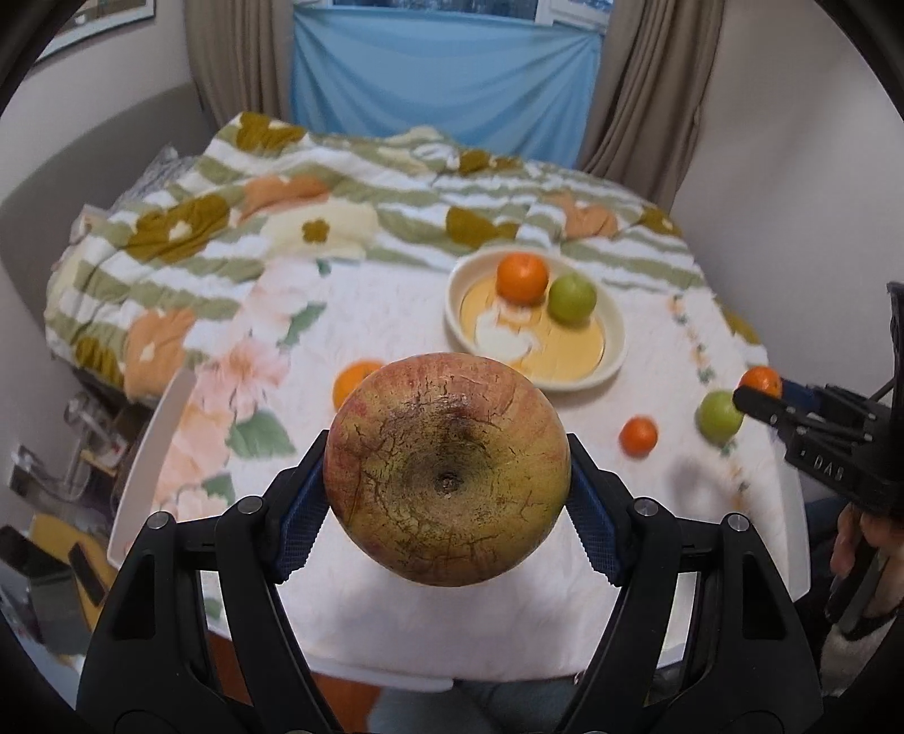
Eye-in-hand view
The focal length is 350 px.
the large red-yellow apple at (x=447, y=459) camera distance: 7.8 cm
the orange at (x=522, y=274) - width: 5.6 cm
